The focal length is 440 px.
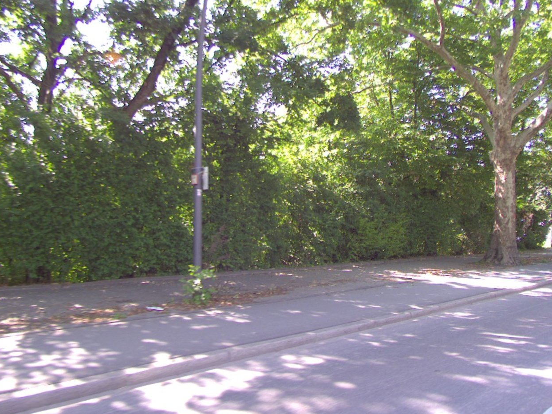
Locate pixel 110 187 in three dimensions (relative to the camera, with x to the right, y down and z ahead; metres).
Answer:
(-3.77, -0.44, 9.78)

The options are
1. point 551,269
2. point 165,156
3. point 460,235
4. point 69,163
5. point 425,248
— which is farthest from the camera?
point 460,235

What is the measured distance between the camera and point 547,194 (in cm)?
3232

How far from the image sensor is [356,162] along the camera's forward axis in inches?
753

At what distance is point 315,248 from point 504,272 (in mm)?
6234

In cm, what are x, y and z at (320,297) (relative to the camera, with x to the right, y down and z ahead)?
(90, 178, 904)

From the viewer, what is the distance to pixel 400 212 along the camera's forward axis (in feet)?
62.9

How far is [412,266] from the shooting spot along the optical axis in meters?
16.4

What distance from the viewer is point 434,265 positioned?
17139 millimetres

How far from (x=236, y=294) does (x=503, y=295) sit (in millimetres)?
6627

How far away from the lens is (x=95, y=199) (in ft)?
32.1

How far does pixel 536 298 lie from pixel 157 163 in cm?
959

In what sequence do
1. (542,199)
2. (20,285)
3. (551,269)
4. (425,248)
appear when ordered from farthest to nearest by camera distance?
1. (542,199)
2. (425,248)
3. (551,269)
4. (20,285)

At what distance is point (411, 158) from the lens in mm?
23421

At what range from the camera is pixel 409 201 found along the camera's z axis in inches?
774

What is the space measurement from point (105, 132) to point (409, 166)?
14.4 m

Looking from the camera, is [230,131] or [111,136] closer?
[111,136]

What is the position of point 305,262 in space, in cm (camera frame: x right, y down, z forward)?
(99, 184, 1539)

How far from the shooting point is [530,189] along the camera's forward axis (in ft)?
95.0

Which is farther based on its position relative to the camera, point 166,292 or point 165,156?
point 165,156

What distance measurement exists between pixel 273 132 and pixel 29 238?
7.39m

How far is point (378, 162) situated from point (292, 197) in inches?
210

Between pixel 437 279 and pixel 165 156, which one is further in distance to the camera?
pixel 437 279
